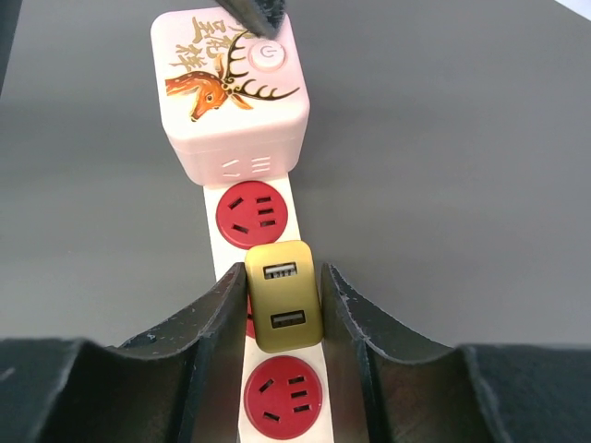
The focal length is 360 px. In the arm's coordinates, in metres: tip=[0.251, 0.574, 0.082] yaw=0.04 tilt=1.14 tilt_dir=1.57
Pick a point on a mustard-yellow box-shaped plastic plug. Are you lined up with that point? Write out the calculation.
Mustard-yellow box-shaped plastic plug: pixel (280, 268)
Where the gripper would land if it went straight down: (286, 273)
Error right in the image ≈ -0.003 m
Error up in the image ≈ 0.000 m
Image right, in the arm's axes = (cos(yaw), sin(yaw)) = (cos(0.04), sin(0.04)) = (0.999, 0.040)
Image up, in the arm's axes = (-sin(yaw), cos(yaw)) = (-0.040, 0.999)
Move = error right × image right + error up × image up = -0.003 × (0.999, 0.040) + 0.000 × (-0.040, 0.999) = (-0.003, 0.000) m
Target = tip + move = (0.251, 0.574) + (-0.003, 0.000) = (0.248, 0.574) m
Distance to move = √((-0.003)² + 0.000²) = 0.003 m
Lined up (within 0.02 m)? 0.003 < 0.02, so yes
